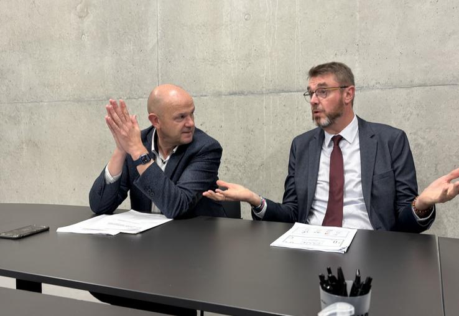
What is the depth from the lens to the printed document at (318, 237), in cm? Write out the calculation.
Opposite edges: (270, 245), (357, 230)
True span across the view ~ 30.8 cm
Apparent span = sqrt((357 - 270)**2 + (245 - 230)**2) = 88 px
Focal length ~ 390 px
Depth = focal length * true span / apparent span = 390 * 30.8 / 88 = 136.5 cm
